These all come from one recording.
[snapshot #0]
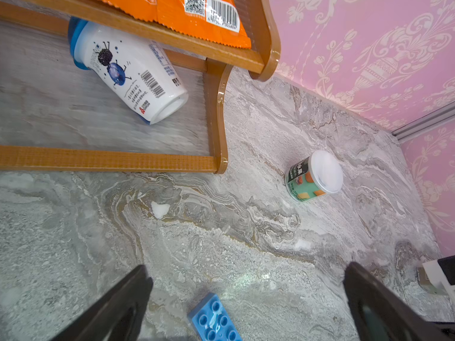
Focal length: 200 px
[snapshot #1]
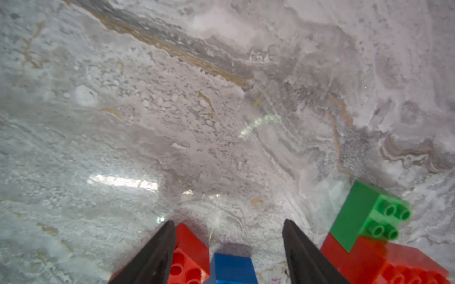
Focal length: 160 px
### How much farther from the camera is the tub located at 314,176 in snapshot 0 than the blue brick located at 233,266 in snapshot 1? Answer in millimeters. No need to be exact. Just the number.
182

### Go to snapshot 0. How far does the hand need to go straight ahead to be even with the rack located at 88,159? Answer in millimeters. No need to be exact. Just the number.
122

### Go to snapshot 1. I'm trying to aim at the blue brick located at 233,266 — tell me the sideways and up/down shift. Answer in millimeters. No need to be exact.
3 right, then 44 down

